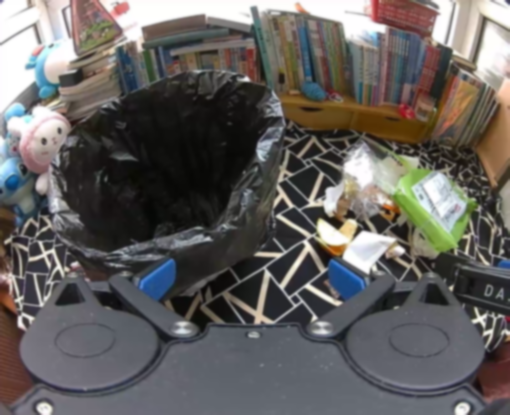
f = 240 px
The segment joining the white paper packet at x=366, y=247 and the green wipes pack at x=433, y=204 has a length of 0.203 m.
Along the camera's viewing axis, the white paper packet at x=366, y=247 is 0.384 m out.
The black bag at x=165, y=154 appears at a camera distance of 0.362 m.
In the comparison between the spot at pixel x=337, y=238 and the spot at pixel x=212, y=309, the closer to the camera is the spot at pixel x=212, y=309.
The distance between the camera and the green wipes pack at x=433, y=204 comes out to 0.407 m.
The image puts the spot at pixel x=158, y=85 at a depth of 0.304 m.
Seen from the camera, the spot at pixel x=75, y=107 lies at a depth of 0.486 m.
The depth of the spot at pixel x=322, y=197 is 0.475 m.
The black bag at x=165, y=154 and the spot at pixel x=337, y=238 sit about 0.325 m from each other.
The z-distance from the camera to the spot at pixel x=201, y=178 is 0.391 m.
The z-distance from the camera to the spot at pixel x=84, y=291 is 0.067 m.
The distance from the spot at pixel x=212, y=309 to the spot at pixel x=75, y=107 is 0.624 m.
